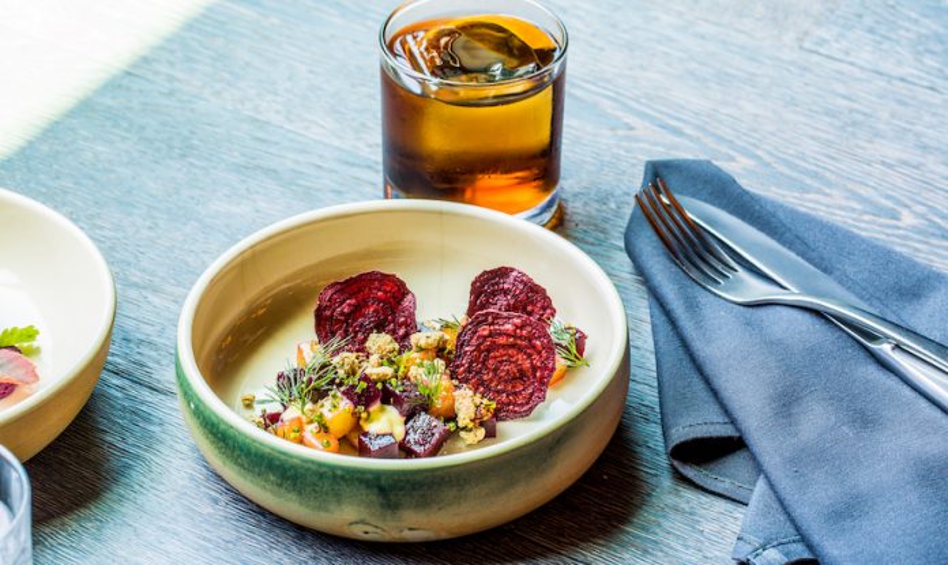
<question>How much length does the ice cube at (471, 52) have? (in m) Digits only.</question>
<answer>0.071</answer>
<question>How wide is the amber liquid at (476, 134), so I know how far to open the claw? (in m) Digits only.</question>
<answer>0.081</answer>
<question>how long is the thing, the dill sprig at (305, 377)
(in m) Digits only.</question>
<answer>0.043</answer>
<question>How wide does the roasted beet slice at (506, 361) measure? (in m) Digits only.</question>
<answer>0.043</answer>
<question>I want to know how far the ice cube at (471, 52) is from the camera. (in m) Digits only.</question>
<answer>0.835</answer>
